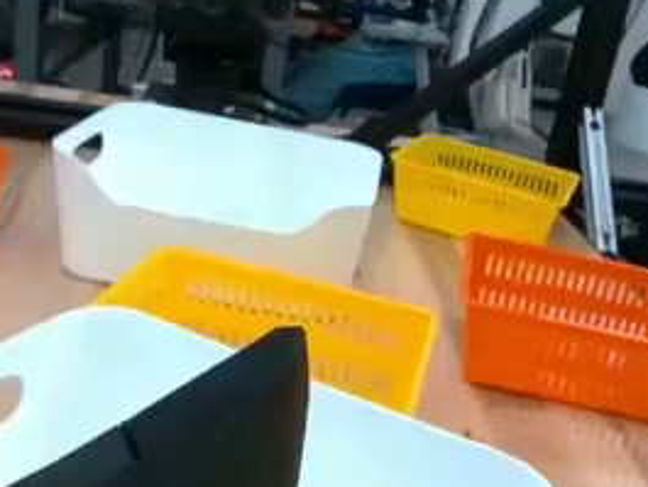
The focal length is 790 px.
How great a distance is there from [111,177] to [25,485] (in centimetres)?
48.7

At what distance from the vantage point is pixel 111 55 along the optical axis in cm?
275.8

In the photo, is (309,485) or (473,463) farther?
(309,485)

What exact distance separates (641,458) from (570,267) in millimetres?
149

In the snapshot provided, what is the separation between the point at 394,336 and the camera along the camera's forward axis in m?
0.421

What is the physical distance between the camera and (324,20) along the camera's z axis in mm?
597

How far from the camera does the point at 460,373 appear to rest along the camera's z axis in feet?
1.533

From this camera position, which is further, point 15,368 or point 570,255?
point 570,255

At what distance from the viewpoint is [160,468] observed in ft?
0.225

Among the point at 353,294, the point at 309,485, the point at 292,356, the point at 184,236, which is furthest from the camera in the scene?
the point at 184,236

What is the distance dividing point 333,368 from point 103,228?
6.48 inches

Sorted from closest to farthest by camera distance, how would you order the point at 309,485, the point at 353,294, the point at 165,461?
1. the point at 165,461
2. the point at 309,485
3. the point at 353,294

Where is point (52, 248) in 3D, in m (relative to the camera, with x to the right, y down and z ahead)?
(-0.174, 0.003, 0.539)

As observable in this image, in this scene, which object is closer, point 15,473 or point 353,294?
point 15,473

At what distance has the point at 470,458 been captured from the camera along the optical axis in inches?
10.31

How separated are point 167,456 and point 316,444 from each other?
0.223 meters

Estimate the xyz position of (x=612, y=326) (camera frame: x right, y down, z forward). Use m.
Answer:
(0.196, 0.056, 0.519)

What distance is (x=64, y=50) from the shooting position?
2.255 m

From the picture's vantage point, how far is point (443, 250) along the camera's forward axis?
2.125 feet

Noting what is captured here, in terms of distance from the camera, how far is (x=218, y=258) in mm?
441

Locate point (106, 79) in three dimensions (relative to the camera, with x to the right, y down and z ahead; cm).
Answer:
(-71.9, -55.2, 274.6)

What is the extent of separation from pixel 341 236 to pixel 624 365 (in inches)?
7.32

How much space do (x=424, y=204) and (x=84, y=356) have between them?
0.421 meters
